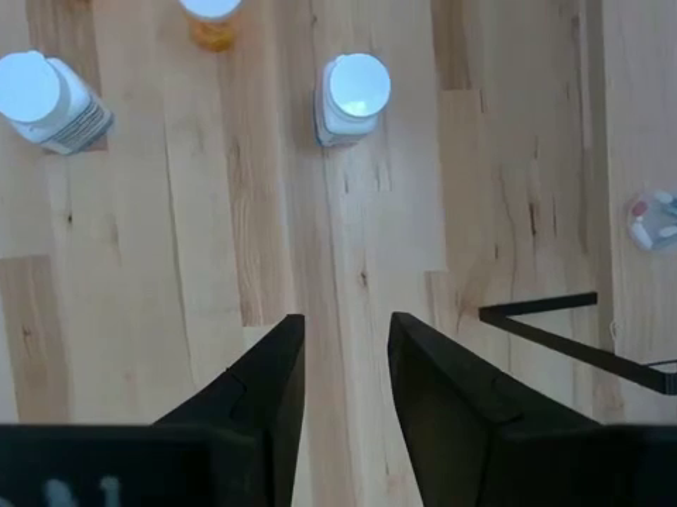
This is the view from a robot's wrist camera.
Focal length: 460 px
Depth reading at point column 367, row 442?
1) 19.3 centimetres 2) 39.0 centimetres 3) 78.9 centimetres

2)

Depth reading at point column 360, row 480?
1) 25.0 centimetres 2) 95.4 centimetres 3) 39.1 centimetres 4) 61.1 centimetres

3)

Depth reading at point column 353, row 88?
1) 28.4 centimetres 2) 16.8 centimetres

1)

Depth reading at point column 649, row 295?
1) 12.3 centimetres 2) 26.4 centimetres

2)

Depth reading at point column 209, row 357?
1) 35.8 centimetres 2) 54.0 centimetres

1)

